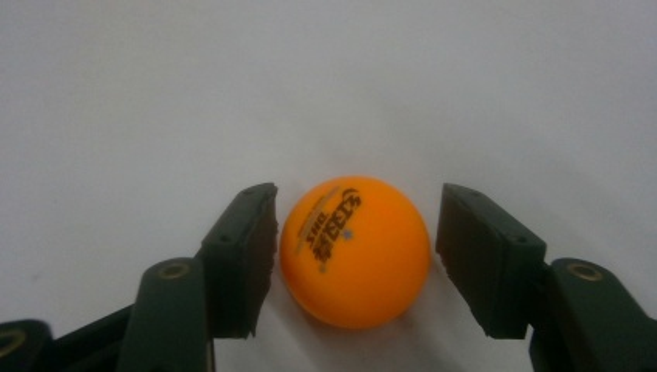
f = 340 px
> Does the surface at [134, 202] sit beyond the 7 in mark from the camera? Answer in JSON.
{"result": false}
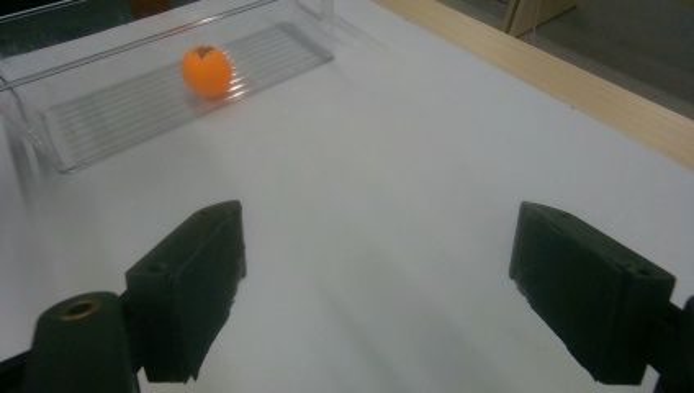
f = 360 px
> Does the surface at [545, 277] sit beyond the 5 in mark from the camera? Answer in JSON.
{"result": false}
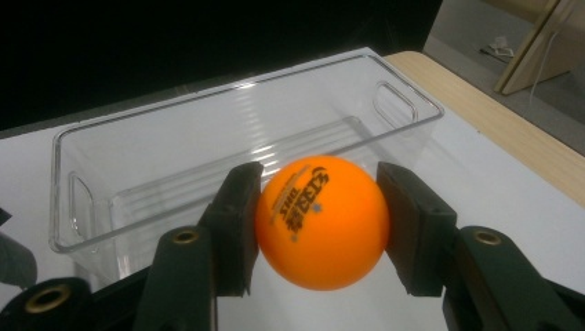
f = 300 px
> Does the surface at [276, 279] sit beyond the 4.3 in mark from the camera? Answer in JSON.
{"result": true}
